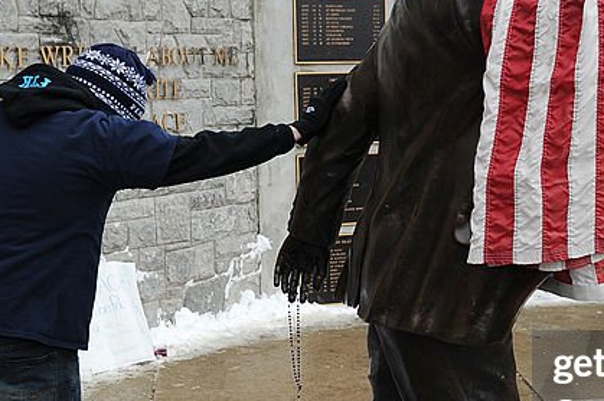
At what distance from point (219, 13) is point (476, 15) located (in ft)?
16.8

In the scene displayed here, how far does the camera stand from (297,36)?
819 cm

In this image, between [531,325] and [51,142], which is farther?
[531,325]

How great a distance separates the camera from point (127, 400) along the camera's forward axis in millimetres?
6194

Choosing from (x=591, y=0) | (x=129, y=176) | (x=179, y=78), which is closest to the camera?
(x=591, y=0)

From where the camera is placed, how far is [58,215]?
3229mm

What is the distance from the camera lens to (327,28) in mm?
8234

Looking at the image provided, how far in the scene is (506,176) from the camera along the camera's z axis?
2.81 m

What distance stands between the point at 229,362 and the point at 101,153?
3901 millimetres

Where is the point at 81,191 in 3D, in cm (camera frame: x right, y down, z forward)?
(-58, -2, 324)

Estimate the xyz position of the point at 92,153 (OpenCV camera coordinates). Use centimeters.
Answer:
(-54, -12, 320)

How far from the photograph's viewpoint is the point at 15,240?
3.22 m

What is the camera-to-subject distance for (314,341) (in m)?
7.52

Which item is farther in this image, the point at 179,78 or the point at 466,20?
the point at 179,78

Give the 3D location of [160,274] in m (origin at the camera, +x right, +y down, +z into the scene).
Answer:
(-0.87, 0.46, 7.52)

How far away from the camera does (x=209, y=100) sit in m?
7.82

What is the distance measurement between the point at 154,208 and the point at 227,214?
0.67 meters

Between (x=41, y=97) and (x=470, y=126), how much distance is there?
1.15m

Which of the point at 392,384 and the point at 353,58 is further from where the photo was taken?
the point at 353,58

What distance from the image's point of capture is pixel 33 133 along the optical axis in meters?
3.24

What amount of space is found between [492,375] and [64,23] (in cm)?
448

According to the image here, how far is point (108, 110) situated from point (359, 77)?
70 centimetres

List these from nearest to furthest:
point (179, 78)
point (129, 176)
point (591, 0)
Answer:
point (591, 0) → point (129, 176) → point (179, 78)
